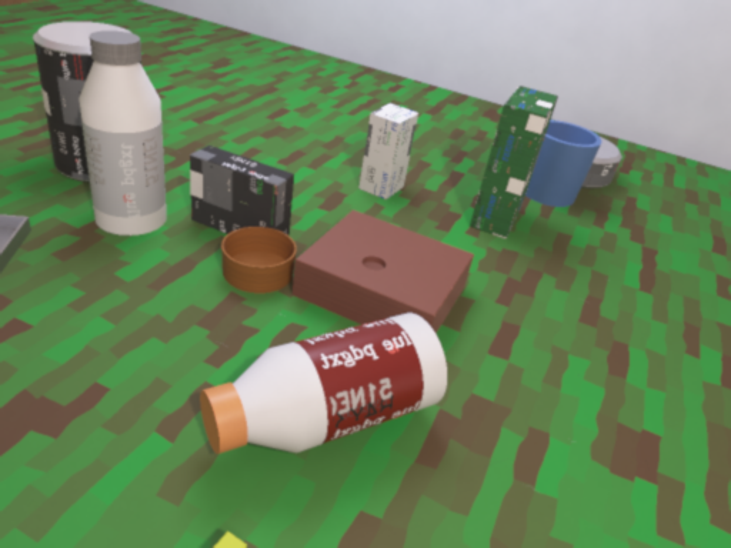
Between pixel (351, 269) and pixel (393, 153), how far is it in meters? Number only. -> 0.164
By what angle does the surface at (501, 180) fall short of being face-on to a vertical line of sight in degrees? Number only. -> 90
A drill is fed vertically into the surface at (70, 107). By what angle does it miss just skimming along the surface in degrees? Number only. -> 0
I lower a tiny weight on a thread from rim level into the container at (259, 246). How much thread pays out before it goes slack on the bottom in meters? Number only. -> 0.020
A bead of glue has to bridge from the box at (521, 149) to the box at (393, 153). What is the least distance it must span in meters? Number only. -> 0.075
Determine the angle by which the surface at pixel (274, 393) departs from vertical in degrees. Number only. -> 50
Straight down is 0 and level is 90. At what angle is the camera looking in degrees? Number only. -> 55
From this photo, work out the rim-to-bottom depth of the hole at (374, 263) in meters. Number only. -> 0.005
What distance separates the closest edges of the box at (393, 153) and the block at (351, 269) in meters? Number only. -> 0.086
